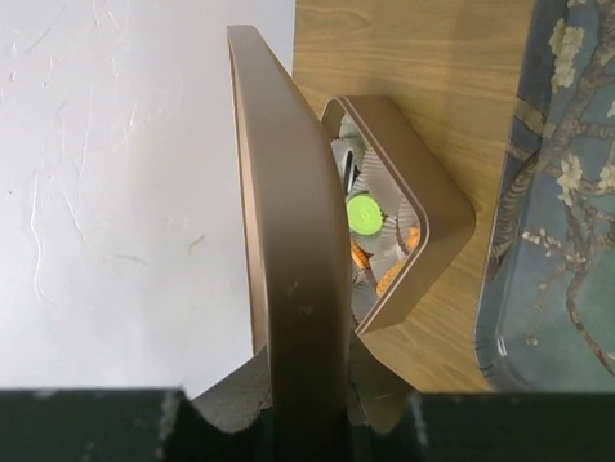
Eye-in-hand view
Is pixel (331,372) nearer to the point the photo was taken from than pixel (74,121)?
Yes.

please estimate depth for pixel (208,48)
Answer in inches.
26.5

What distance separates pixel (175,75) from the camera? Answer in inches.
26.2

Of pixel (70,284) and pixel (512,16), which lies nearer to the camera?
pixel (512,16)

